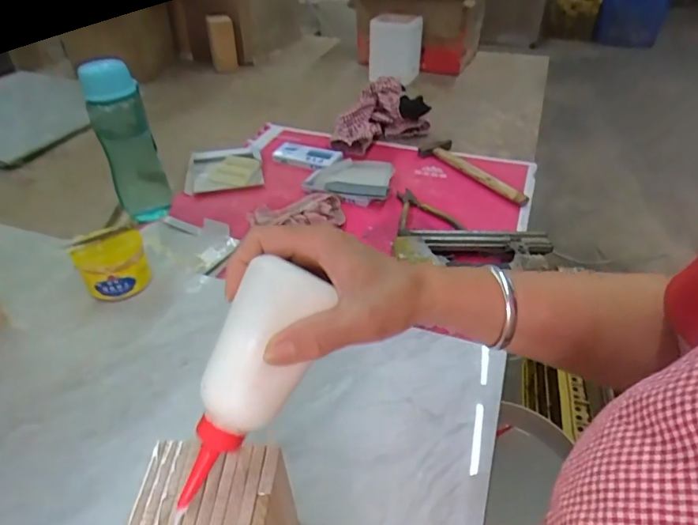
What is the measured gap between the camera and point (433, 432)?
1.507 feet

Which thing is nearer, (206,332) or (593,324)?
(593,324)

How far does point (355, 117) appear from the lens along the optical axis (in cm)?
101.2

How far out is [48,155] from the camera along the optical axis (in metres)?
0.97

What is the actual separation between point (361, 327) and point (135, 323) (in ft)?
1.26

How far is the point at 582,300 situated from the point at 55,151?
3.307 feet

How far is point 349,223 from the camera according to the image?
0.76m

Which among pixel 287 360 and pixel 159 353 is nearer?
pixel 287 360

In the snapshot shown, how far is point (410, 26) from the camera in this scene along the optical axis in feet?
4.15

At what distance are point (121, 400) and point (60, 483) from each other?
0.285ft

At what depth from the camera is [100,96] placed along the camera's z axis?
69.3 centimetres

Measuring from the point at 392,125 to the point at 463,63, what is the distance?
52.2 cm

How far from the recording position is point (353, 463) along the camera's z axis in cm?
43.5

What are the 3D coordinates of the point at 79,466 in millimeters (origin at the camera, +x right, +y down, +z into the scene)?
(-239, 180, 432)

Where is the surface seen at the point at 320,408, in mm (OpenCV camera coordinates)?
(-28, 144, 482)

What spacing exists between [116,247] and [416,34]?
104.2cm

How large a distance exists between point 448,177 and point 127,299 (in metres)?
0.56

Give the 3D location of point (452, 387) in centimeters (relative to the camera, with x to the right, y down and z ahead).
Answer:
(10.6, 12.7, 50.1)

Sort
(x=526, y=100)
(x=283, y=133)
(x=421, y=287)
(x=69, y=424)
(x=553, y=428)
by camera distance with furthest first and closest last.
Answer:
1. (x=526, y=100)
2. (x=283, y=133)
3. (x=553, y=428)
4. (x=69, y=424)
5. (x=421, y=287)

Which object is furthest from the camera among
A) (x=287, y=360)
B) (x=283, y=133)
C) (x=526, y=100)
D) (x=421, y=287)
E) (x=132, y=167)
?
(x=526, y=100)

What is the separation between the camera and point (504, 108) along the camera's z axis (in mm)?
1179

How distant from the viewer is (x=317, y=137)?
3.302ft

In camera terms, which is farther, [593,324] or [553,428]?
[553,428]
